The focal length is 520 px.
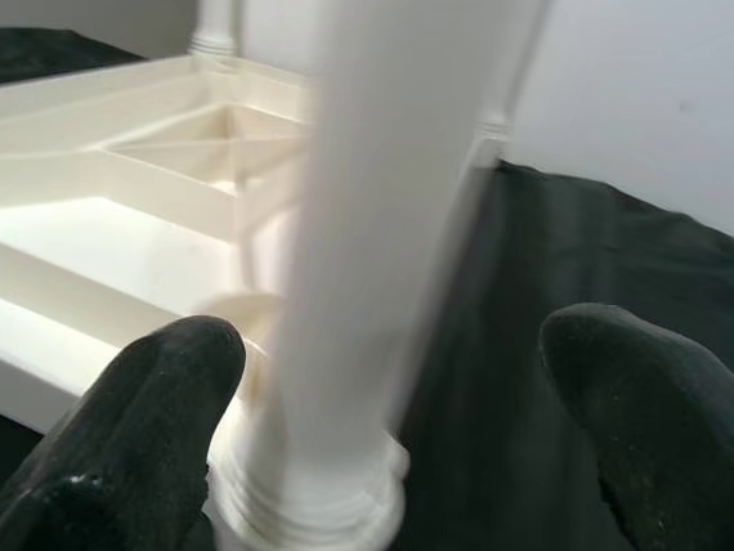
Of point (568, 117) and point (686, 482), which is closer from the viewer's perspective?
point (686, 482)

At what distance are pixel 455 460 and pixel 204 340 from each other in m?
0.136

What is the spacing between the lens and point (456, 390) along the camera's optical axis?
0.227 m

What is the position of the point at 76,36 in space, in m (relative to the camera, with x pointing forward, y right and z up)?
(0.691, -0.392, 0.322)

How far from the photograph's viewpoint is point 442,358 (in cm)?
24.5

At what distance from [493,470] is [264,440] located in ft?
0.338

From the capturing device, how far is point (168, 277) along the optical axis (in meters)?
0.253

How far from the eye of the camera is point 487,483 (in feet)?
0.615

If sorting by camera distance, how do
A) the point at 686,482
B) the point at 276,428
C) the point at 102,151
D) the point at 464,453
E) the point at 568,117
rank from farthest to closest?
the point at 568,117
the point at 102,151
the point at 464,453
the point at 276,428
the point at 686,482

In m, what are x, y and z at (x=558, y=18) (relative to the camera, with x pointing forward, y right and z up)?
(0.492, 0.178, 0.239)

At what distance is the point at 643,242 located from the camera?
449mm

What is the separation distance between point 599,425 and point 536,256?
301mm

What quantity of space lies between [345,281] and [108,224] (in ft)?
0.765

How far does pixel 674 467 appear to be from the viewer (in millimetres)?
68

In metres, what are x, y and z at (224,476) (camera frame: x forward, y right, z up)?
(0.131, -0.036, -0.051)

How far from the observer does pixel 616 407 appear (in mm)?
80

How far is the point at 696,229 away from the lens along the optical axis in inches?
19.58

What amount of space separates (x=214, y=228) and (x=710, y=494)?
27.6cm

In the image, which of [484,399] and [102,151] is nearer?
[484,399]

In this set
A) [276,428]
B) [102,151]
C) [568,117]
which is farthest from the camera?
[568,117]

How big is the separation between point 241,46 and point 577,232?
417 mm

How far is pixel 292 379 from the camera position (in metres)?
0.117

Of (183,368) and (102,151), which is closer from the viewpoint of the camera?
(183,368)
